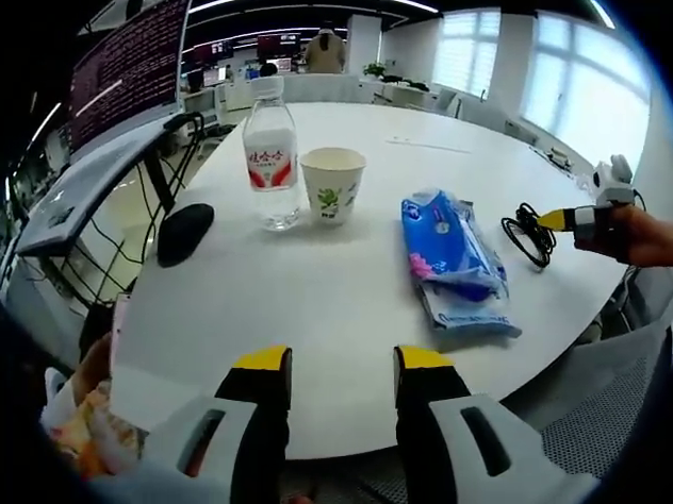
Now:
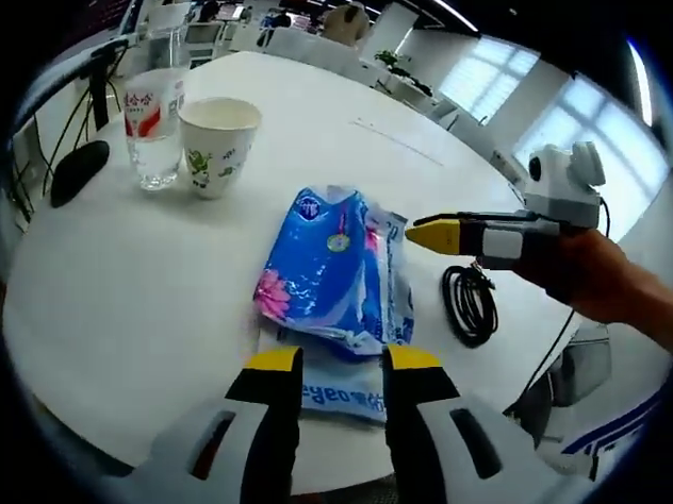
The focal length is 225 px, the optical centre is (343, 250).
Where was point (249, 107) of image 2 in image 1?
[347, 151]
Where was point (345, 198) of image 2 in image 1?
[433, 198]
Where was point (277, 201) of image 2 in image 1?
[387, 214]
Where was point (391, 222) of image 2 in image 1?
[463, 208]
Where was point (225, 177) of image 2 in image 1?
[349, 205]
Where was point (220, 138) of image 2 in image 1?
[344, 176]
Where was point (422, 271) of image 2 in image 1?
[493, 233]
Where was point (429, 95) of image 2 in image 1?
[426, 90]
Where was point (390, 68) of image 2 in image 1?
[382, 78]
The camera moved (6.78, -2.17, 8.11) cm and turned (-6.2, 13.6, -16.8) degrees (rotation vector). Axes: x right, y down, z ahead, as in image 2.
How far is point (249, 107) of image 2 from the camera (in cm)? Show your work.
In image 1: (347, 151)
Lens distortion: too large to triangulate
Depth by eye: about 15.6 cm
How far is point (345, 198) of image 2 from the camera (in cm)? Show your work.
In image 1: (433, 198)
Lens distortion: too large to triangulate
Depth by eye: about 20.0 cm
